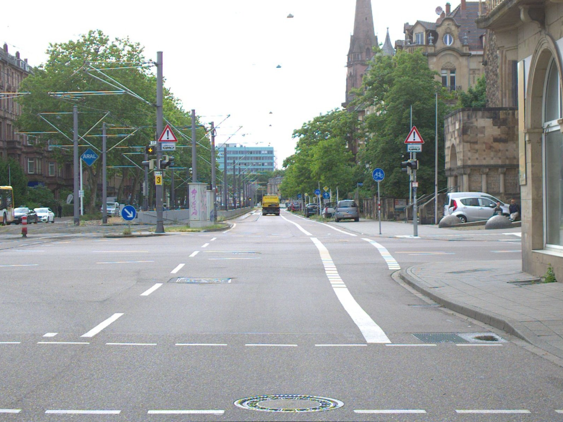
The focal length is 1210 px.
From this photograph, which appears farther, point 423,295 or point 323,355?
point 423,295

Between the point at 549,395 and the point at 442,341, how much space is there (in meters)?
3.74

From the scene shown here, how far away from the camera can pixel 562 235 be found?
20989 mm

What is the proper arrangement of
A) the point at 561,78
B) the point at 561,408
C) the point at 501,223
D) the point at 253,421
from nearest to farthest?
the point at 253,421 < the point at 561,408 < the point at 561,78 < the point at 501,223

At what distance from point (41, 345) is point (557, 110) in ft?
38.8

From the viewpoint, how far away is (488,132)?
7187 centimetres

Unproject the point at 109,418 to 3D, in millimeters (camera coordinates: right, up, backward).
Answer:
(-1154, -1387, -8106)

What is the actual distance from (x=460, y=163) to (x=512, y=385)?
68.3 meters

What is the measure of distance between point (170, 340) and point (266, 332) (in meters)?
1.31

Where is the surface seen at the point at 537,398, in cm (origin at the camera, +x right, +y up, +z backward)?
(191, -139, -901)

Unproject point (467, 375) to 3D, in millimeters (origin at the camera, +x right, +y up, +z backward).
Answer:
(1574, -1383, -10234)

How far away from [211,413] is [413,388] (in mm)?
1884

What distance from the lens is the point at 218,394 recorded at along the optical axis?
9195 mm

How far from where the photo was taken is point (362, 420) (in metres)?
8.00

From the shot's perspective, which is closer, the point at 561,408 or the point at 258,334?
the point at 561,408

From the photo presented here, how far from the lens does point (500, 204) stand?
210 feet

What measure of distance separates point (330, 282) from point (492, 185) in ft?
168

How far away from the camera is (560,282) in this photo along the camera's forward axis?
19.3 meters

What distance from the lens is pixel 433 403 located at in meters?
8.75

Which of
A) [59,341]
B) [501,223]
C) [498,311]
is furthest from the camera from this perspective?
[501,223]

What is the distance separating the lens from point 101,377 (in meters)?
9.97

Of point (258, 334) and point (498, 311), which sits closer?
point (258, 334)

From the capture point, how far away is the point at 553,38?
19.7 m
